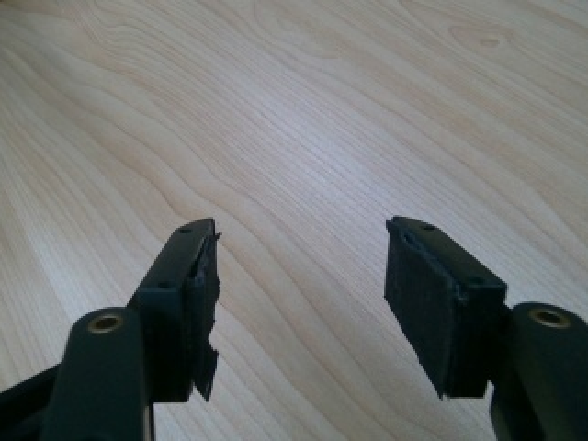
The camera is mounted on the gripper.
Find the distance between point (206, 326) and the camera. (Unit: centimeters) 8.1 cm
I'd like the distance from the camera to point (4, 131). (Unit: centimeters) 23.7 cm
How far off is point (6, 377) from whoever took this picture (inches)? 6.7 in
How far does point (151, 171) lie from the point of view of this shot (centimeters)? 21.1 cm
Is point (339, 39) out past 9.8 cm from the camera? Yes
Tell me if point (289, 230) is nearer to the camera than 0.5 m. Yes
